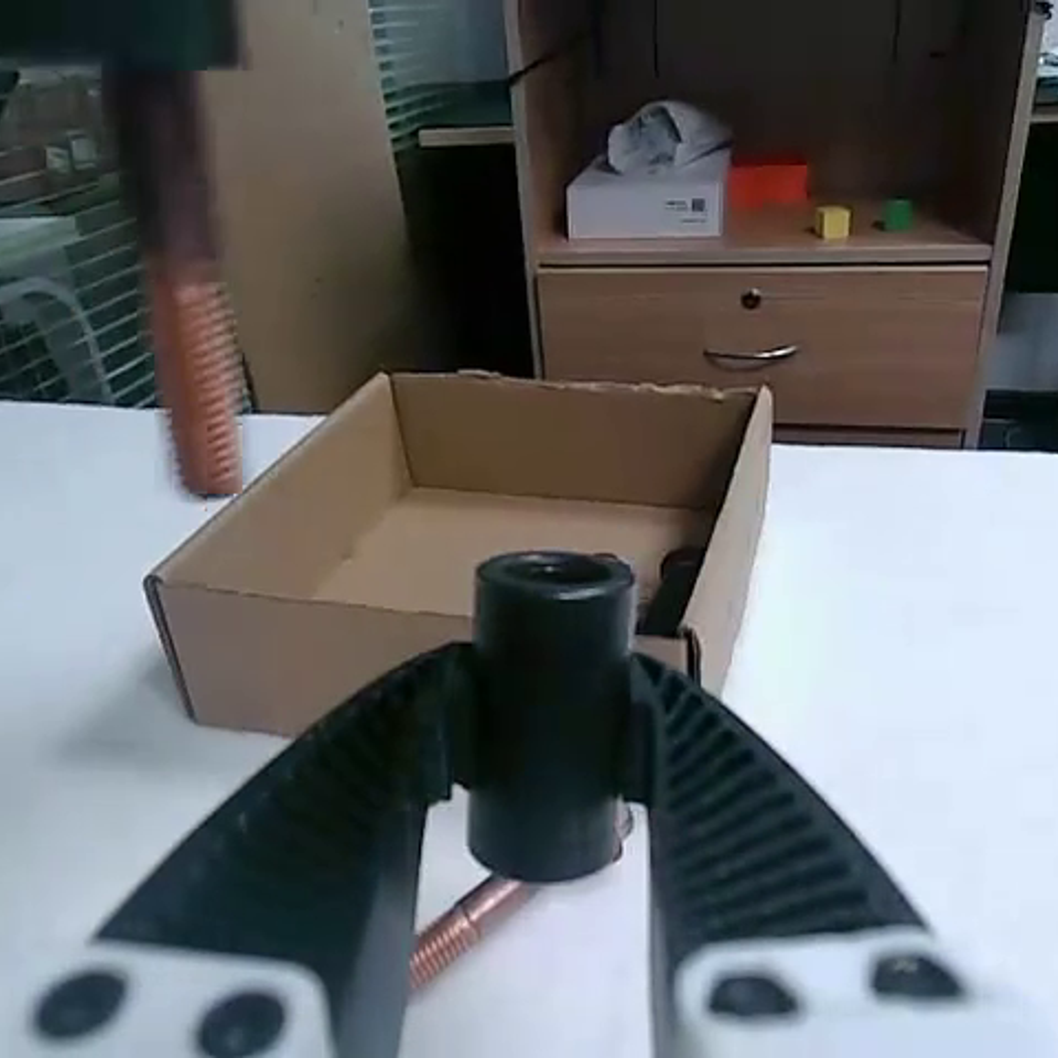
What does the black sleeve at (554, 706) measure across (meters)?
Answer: 0.019 meters
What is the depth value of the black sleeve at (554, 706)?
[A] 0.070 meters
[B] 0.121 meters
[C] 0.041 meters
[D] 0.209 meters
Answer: [B]
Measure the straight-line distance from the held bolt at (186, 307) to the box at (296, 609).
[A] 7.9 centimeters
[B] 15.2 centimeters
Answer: [B]
